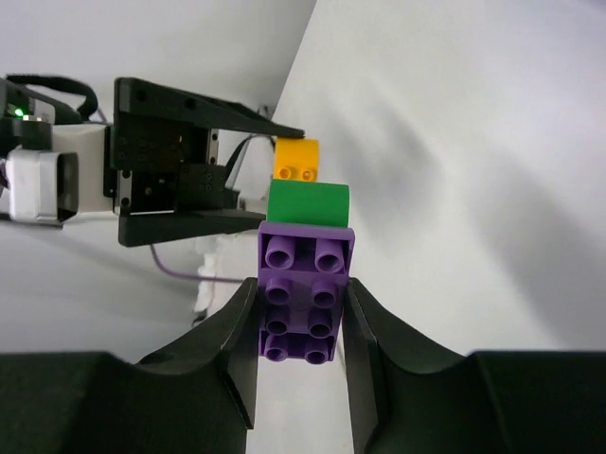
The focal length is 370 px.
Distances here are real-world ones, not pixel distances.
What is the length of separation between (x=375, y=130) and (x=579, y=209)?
0.854 ft

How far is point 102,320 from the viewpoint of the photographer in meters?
1.366

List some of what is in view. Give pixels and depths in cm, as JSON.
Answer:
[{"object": "purple brick", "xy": [295, 293], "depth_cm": 13.4}, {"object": "green brick", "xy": [308, 202], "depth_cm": 13.7}]

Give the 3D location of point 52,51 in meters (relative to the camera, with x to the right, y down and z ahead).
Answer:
(-0.492, -0.345, 0.705)

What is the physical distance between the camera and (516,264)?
0.921 feet

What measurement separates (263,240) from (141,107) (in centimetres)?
17.2

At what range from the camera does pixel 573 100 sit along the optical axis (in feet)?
0.836

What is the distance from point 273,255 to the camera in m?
0.129

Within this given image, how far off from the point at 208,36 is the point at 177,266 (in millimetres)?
780

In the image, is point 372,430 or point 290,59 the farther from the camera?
point 290,59

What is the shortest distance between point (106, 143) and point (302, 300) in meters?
0.203

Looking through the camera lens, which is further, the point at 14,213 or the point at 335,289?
the point at 14,213

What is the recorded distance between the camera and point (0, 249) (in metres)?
1.034

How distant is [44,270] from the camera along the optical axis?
113.0 cm

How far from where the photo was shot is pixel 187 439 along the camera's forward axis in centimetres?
5.9

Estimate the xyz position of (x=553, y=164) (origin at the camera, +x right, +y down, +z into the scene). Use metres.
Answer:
(0.173, -0.048, 0.263)

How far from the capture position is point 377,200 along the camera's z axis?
44.3cm
